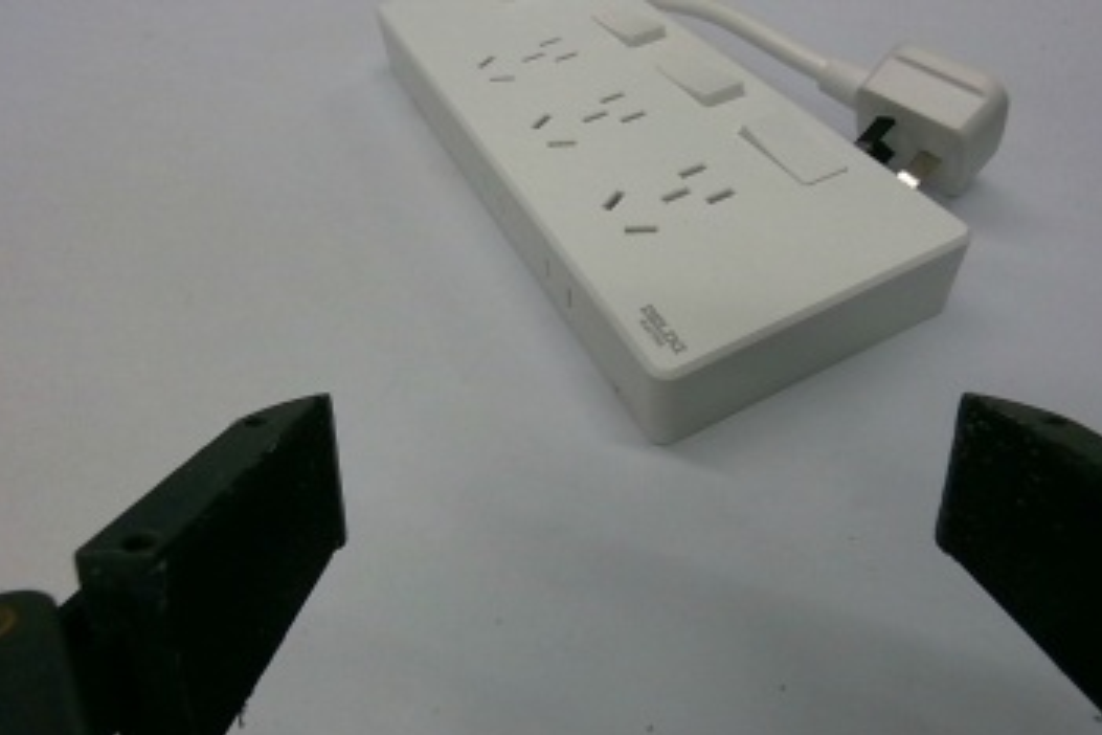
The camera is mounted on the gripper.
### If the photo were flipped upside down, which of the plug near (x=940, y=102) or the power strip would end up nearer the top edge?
The power strip.

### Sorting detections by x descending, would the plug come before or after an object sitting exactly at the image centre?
Before.

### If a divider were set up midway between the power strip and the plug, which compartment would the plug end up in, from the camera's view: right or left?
Right.

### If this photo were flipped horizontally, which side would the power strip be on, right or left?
Left.

